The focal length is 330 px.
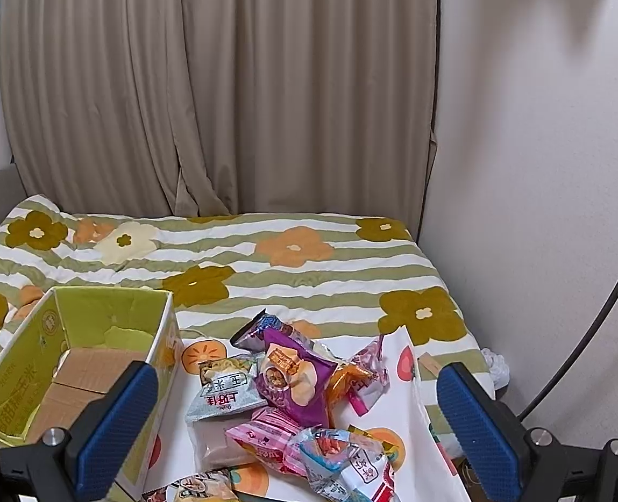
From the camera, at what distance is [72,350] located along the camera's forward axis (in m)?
0.484

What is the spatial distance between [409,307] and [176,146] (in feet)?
3.878

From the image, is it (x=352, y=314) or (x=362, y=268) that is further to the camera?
(x=362, y=268)

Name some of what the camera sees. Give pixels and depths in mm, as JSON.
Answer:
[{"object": "pink packet", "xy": [263, 438], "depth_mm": 329}, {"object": "grey-white packet", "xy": [222, 392], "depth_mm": 404}, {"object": "open green cardboard box", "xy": [26, 368], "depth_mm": 359}, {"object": "white table", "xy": [424, 449], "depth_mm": 360}, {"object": "purple bag", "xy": [290, 379], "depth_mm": 369}]

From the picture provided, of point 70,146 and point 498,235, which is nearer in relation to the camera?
point 498,235

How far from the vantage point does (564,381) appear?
59.6 cm

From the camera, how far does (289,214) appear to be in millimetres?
1453

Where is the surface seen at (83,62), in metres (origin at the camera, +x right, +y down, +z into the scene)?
(-1.049, -0.925, 1.102)

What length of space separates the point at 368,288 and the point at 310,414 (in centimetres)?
70.8

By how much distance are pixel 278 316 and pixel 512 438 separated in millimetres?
861

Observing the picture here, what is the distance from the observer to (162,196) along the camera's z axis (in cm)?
150.9

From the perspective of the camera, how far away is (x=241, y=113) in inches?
54.12

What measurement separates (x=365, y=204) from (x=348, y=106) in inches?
20.25

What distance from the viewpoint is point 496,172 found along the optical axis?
94.3cm

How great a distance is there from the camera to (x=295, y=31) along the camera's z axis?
1.176 meters

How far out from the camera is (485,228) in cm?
102.7

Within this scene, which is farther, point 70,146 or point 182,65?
point 70,146

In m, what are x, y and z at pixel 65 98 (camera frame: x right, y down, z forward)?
(-1.183, -0.784, 1.176)
